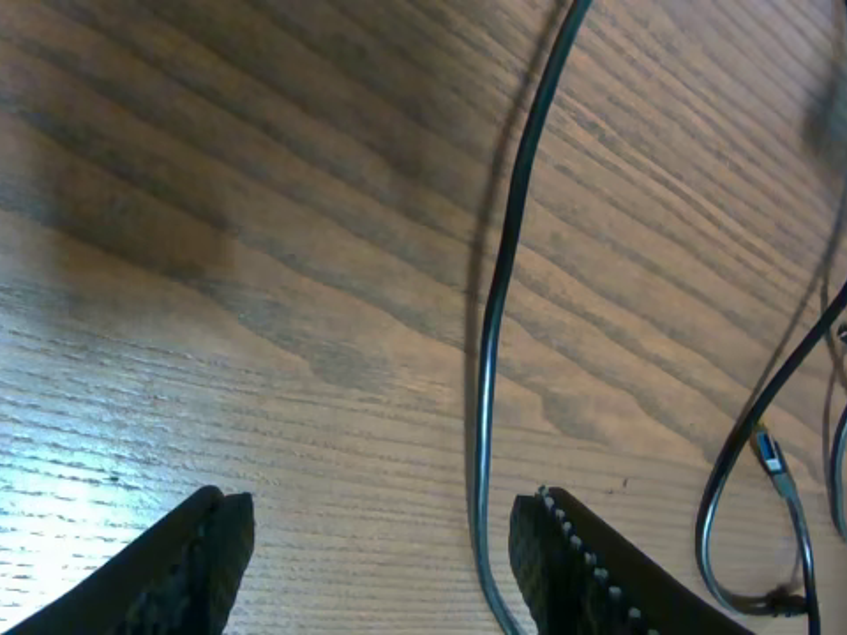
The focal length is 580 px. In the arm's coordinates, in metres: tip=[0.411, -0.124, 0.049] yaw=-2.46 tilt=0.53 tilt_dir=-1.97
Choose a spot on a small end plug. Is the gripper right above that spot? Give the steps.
Small end plug: pixel (770, 461)
Where the gripper would land: (274, 406)
Gap right in the picture ~ 0.216 m
Gap up in the picture ~ -0.059 m
Picture right, in the arm's axes = (cos(yaw), sin(yaw)) = (cos(-2.46), sin(-2.46)) = (-0.777, -0.630)
Picture up, in the arm's axes = (-sin(yaw), cos(yaw)) = (0.630, -0.777)
Move = gap right * picture right + gap up * picture up = 0.216 * (-0.777, -0.630) + (-0.059) * (0.630, -0.777) = (-0.205, -0.090) m
Target = tip + move = (0.411, -0.124) + (-0.205, -0.090) = (0.206, -0.214) m
Distance to move = sqrt((-0.205)**2 + (-0.090)**2) = 0.224 m
Lined up (within 0.02 m)? 0.224 >= 0.02, so no
